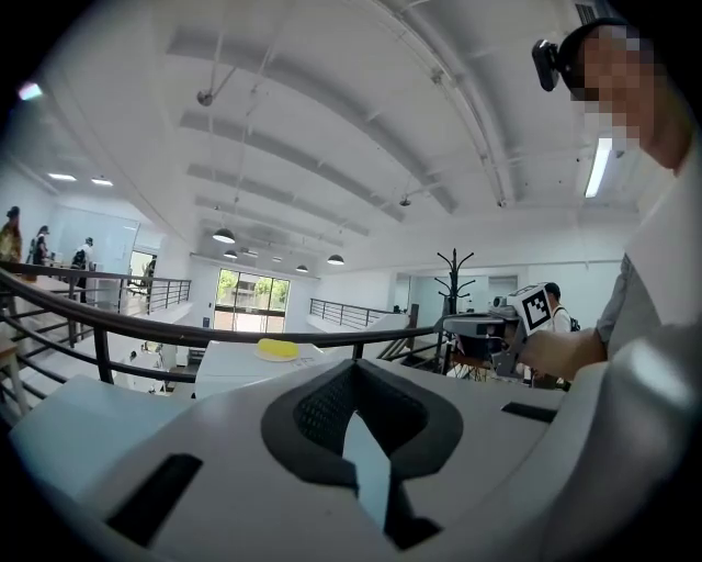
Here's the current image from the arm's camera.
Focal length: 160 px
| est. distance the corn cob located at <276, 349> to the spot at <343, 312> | 5.68 m |
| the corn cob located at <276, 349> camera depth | 0.51 m |
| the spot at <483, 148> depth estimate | 1.59 m |
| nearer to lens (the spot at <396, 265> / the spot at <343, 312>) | the spot at <396, 265> |
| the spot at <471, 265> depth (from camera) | 3.27 m |
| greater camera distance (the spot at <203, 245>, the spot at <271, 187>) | the spot at <203, 245> |
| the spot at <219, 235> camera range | 2.96 m |
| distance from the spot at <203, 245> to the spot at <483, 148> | 8.74 m |
